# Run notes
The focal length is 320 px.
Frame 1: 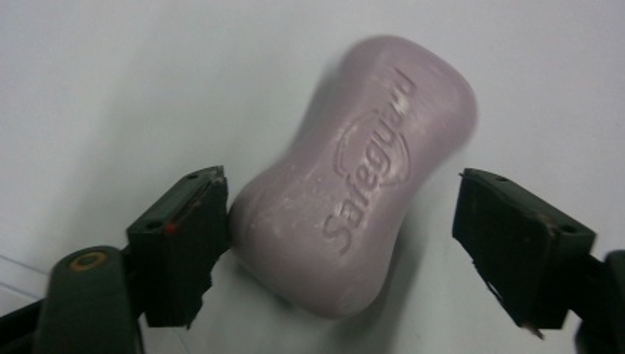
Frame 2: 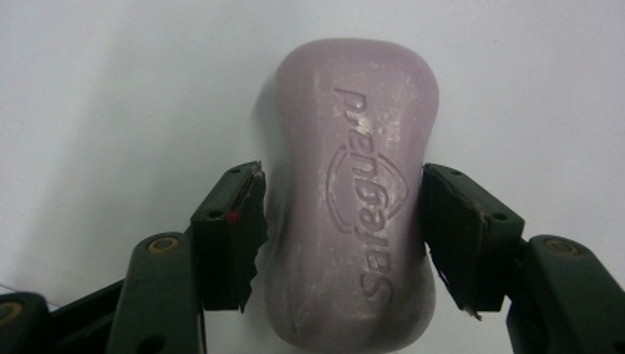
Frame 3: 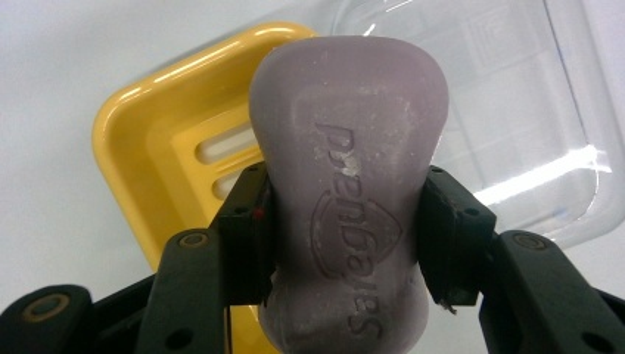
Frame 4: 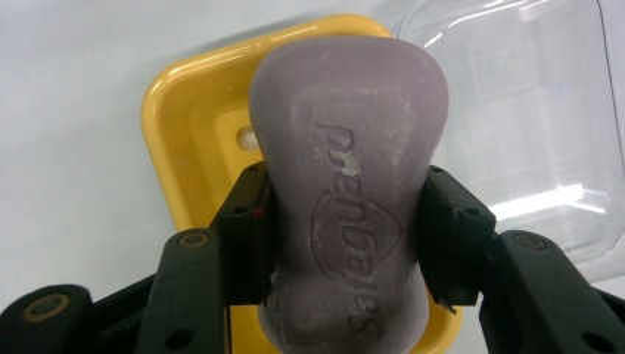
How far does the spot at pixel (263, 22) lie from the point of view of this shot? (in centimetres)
13.6 centimetres.
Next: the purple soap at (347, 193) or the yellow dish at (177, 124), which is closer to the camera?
The purple soap.
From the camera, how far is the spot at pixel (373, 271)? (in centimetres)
7.9 centimetres.
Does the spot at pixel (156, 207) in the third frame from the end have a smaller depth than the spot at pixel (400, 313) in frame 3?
No.
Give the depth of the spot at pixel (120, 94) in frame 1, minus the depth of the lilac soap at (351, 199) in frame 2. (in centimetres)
4.4 centimetres.
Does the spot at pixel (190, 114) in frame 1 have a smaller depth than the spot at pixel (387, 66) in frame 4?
No.
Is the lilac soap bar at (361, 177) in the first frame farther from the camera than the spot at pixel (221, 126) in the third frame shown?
No.
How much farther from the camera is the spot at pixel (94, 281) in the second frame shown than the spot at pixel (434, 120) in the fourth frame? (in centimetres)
3.6 centimetres.
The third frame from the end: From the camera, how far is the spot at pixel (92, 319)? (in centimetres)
6.0 centimetres.
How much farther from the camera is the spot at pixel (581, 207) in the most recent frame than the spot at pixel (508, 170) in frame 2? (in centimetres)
2.8 centimetres.
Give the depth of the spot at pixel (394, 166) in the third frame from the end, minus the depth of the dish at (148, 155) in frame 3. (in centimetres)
-4.9 centimetres.
